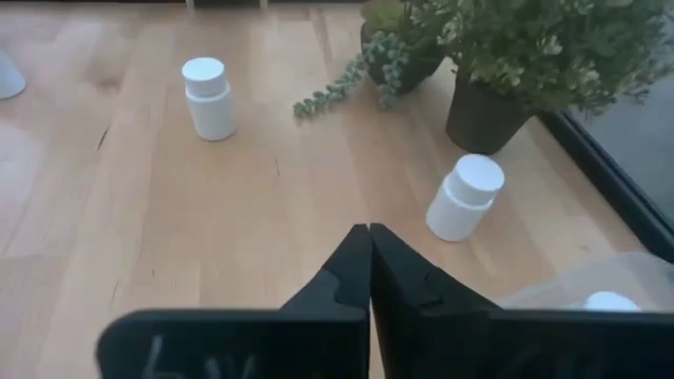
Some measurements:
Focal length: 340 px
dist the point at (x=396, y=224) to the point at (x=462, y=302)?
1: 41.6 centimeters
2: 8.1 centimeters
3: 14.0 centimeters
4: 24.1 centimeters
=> 4: 24.1 centimeters
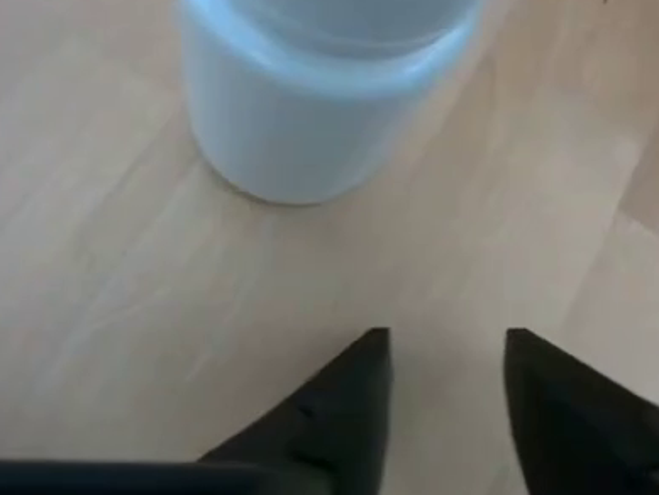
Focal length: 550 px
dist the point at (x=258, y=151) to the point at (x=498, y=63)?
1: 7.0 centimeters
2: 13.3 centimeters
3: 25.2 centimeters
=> 1: 7.0 centimeters
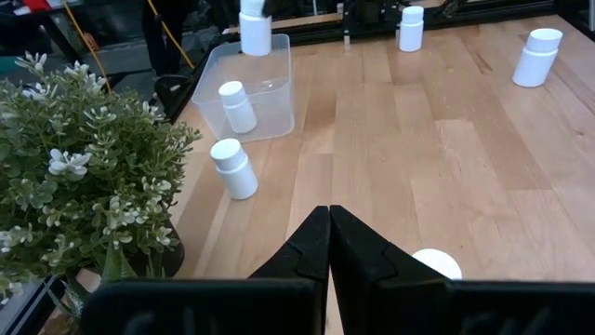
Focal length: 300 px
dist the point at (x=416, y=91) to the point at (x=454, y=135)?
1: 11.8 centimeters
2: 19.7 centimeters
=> 1: 11.8 centimeters
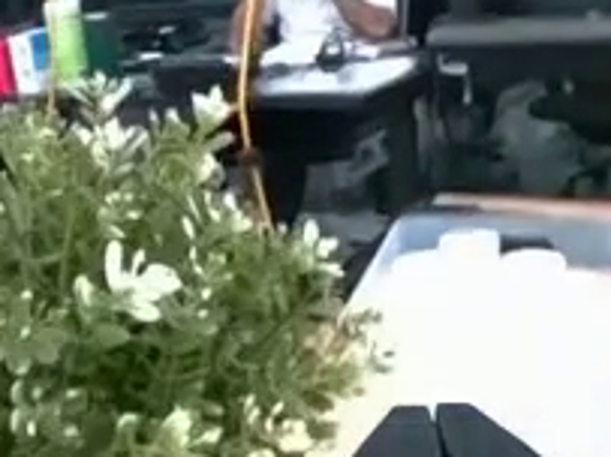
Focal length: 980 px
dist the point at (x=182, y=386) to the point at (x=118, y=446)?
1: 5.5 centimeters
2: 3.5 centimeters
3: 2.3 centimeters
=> 3: 2.3 centimeters
